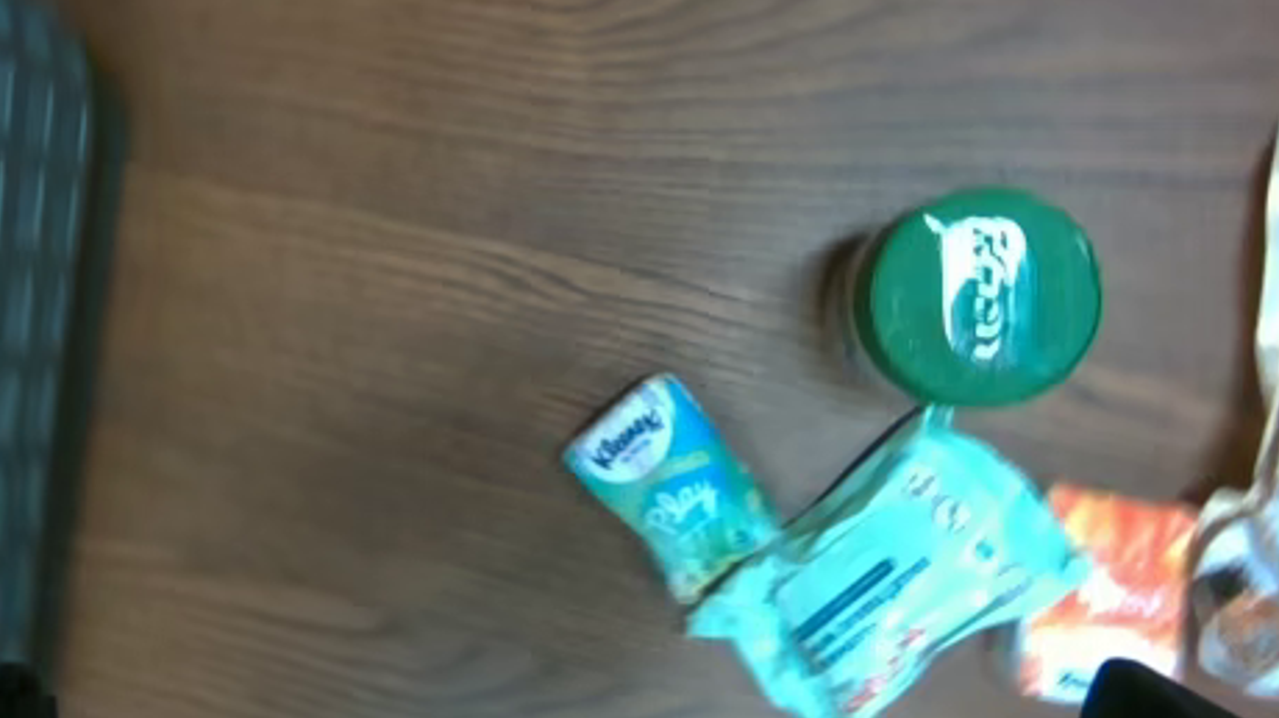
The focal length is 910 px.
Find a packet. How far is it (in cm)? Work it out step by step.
Location: (930, 557)
Endpoints: (770, 698), (1020, 476)
Apparent size = √((1020 - 770)² + (698 - 476)²) = 334 px
Physical size ≈ 12.1 cm
Distance = focal length × physical size / apparent size = 910 × 12.1 / 334 = 33.0 cm
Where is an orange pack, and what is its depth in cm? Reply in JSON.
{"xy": [1121, 616], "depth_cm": 30.9}
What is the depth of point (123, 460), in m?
0.399
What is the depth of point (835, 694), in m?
0.321
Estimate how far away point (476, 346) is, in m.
0.372
